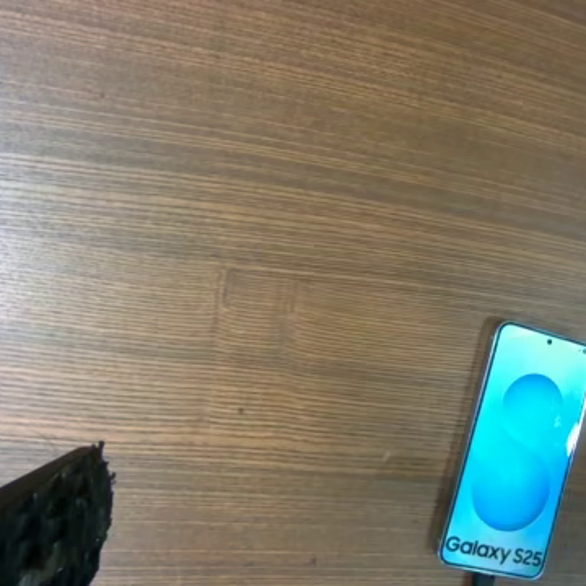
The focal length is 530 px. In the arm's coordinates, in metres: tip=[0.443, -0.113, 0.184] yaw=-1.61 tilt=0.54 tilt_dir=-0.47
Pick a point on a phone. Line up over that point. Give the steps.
Phone: pixel (537, 380)
Spot straight below the gripper: (276, 366)
Offset right in the picture ≈ 0.154 m
Offset up in the picture ≈ -0.009 m
Picture right, in the arm's axes = (cos(yaw), sin(yaw)) = (cos(-1.61), sin(-1.61)) = (-0.039, -0.999)
Picture up, in the arm's axes = (-sin(yaw), cos(yaw)) = (0.999, -0.039)
Move = offset right * picture right + offset up * picture up = 0.154 * (-0.039, -0.999) + (-0.009) * (0.999, -0.039) = (-0.015, -0.153) m
Target = tip + move = (0.443, -0.113) + (-0.015, -0.153) = (0.428, -0.266) m
Length of the move = sqrt((-0.015)^2 + (-0.153)^2) = 0.154 m
Lined up to begin with (within 0.02 m)? 0.154 >= 0.02, so no
